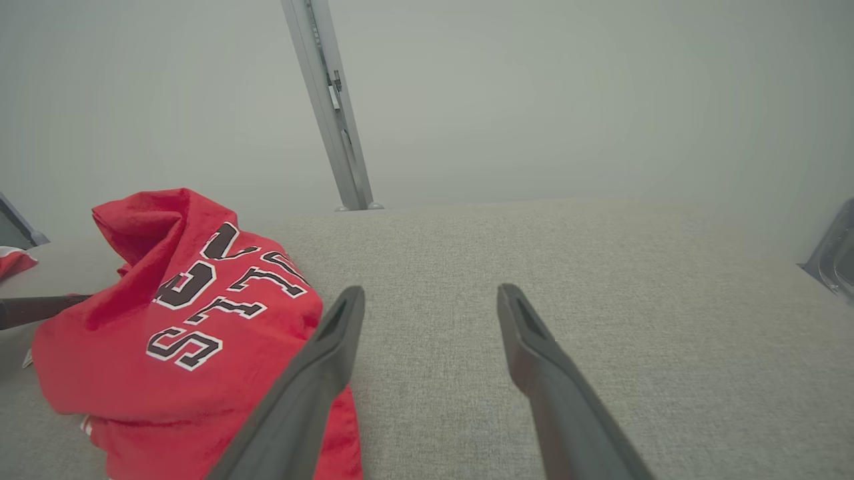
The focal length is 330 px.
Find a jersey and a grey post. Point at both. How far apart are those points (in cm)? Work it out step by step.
Jersey: pixel (167, 333), depth ≈ 20.1 cm
Grey post: pixel (331, 107), depth ≈ 61.8 cm
Difference across the image ≈ 34.5 cm
Depth difference = 61.8 − 20.1 = 41.7 cm
Straight-line distance = √(difference across the image² + depth difference²) = √(34.5² + 41.7²) = 54.1 cm
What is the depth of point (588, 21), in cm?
49.3
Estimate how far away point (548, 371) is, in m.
0.07
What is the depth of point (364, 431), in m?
0.18
